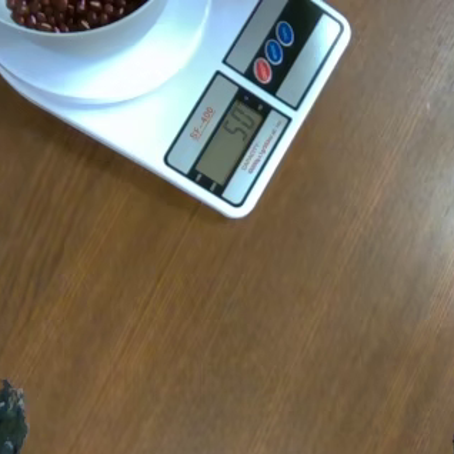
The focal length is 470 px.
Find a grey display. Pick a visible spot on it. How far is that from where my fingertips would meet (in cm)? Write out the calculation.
Where the fingertips would meet: at (243, 421), depth ≈ 9.5 cm
Grey display: at (239, 126), depth ≈ 28.9 cm
Ahead = object depth - fingertip depth = 28.9 - 9.5 = 19.4 cm
Right of the fingertips ≈ -0.5 cm
Down from the fingertips ≈ -11.6 cm
Straight-line distance = √(ahead² + right² + down²) = √(19.4² + (-0.5)² + (-11.6)²) = 22.6 cm
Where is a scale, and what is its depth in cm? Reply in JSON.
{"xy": [194, 100], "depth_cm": 28.4}
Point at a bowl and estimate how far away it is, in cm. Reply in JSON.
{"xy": [112, 37], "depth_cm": 23.4}
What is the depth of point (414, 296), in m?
0.31
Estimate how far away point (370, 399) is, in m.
0.30
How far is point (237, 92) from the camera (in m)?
0.29
